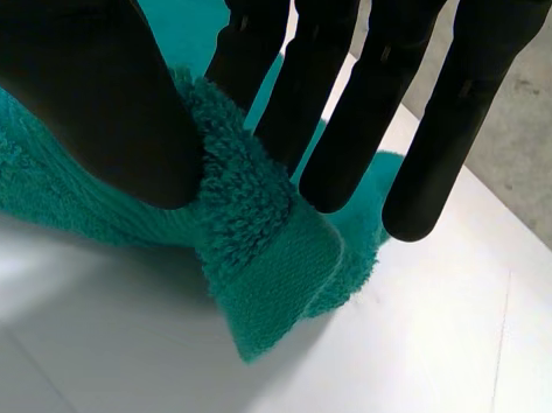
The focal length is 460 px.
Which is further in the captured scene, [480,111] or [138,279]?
[138,279]

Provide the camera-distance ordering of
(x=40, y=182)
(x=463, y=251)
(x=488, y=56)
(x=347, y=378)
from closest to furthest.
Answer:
(x=488, y=56) → (x=40, y=182) → (x=347, y=378) → (x=463, y=251)

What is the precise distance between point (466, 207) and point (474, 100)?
1.260 feet

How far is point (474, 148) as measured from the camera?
590 millimetres

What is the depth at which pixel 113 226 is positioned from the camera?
167 mm

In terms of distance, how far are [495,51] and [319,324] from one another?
0.142 m

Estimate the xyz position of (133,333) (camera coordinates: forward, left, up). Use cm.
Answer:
(15.4, 4.8, -4.3)

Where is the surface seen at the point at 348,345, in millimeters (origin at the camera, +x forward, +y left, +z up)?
(216, -34, -66)

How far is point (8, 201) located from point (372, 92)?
0.403 feet

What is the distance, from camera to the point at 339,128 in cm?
13.7

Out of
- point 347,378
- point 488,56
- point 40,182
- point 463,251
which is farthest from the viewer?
point 463,251

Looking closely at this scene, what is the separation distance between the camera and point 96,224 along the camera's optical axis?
0.165 meters

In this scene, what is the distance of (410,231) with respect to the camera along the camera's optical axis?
128 millimetres

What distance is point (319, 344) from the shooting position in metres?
0.205

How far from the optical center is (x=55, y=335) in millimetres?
138

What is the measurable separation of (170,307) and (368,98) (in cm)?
10.1

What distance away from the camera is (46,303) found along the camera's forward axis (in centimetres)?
14.2

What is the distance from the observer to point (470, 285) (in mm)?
345

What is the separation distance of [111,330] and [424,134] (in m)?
0.115

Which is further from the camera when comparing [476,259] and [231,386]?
[476,259]

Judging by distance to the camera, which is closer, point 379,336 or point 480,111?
point 480,111

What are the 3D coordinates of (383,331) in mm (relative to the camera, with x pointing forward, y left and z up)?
(240, -56, -66)

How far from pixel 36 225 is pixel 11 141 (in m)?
0.031
